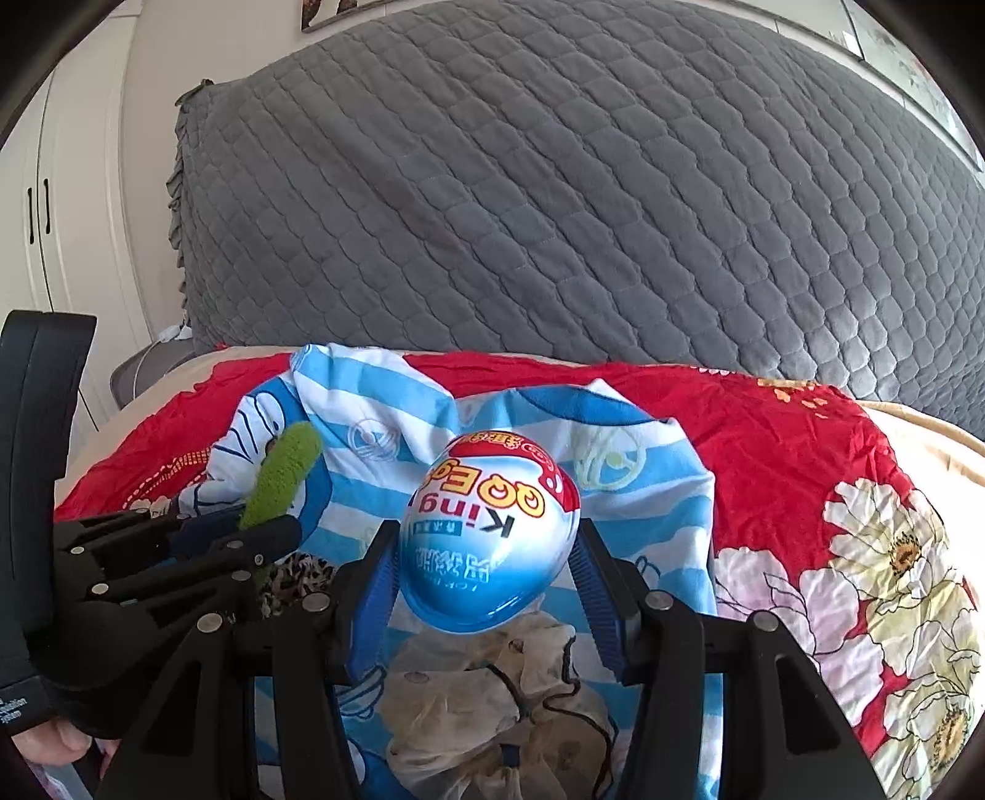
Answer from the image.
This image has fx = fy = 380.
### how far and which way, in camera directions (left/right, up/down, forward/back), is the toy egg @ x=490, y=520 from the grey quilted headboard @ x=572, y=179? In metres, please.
Left by 0.094 m, then down by 0.305 m, then back by 0.262 m.

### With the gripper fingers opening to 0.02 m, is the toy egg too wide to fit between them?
Yep.

